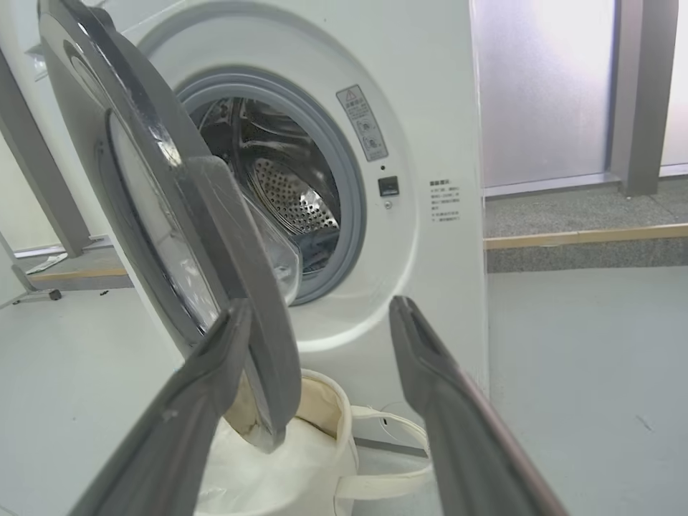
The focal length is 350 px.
Operator: Given the spot at column 415, row 113 and the steel drum seen at column 287, row 186, return the one farther from the camera.
A. the spot at column 415, row 113 B. the steel drum seen at column 287, row 186
Robot: B
Operator: Let me know how far beyond the spot at column 89, row 414 the spot at column 55, row 180 sits along the viewing direction.
A. 155 cm B. 79 cm C. 40 cm D. 306 cm
Robot: B
Operator: Estimate depth: the grey gasket seen at column 352, row 180.
A. 42 cm B. 265 cm C. 78 cm D. 143 cm
Robot: A
Operator: Next: the spot at column 517, row 252 or the spot at column 285, row 211, which is closer to the camera?
A. the spot at column 285, row 211 B. the spot at column 517, row 252
Robot: A
